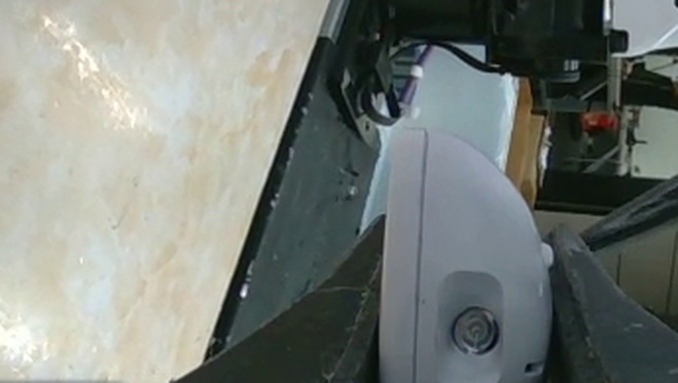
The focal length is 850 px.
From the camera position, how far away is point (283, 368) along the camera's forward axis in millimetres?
87

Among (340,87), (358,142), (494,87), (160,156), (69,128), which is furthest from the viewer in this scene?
(494,87)

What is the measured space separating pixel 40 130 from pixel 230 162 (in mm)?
123

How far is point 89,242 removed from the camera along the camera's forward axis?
29.1 cm

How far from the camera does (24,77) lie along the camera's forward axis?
0.834 feet

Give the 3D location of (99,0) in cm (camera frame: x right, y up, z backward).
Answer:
(-7.5, 6.1, -28.2)

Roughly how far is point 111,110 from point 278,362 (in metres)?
0.221

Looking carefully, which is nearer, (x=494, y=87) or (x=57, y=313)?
(x=57, y=313)

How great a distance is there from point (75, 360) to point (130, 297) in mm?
32

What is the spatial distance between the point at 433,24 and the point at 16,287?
316mm

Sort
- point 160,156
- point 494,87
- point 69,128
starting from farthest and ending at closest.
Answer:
point 494,87, point 160,156, point 69,128

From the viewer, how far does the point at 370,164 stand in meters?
0.547

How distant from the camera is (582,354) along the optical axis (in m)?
0.092

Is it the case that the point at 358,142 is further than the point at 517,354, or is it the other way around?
the point at 358,142

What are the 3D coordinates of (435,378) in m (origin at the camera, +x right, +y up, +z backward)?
(0.011, -0.020, -0.092)

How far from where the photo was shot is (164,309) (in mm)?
341

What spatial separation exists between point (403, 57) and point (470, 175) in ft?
1.553

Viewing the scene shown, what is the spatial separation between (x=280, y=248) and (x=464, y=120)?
1.406 ft

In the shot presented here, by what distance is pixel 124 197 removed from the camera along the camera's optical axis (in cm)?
30.7

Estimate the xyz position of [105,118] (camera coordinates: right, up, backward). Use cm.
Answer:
(-7.5, 2.4, -29.2)

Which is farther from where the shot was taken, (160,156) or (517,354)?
(160,156)

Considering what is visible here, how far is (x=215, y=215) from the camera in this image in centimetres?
37.1

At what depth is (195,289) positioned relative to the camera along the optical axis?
36.4 centimetres
